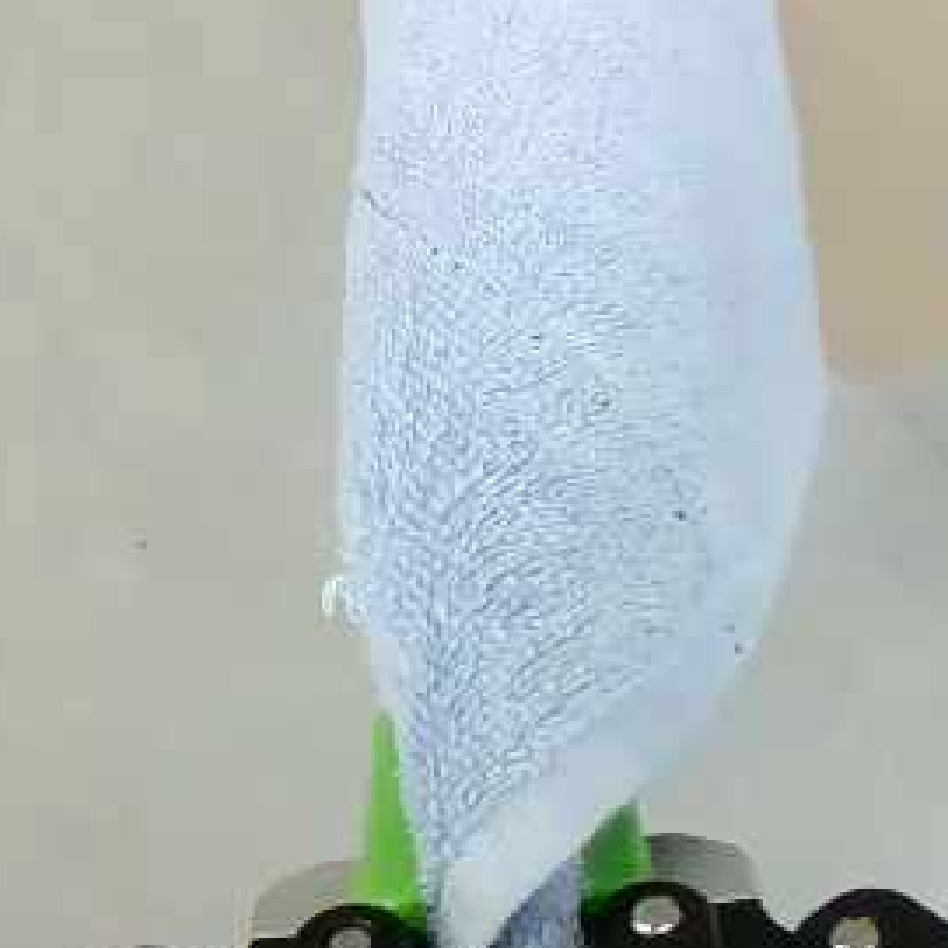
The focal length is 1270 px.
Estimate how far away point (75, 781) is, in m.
2.271
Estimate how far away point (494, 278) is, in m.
0.141
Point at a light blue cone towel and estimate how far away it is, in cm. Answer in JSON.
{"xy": [582, 348], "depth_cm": 13.6}
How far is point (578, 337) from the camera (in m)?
0.137
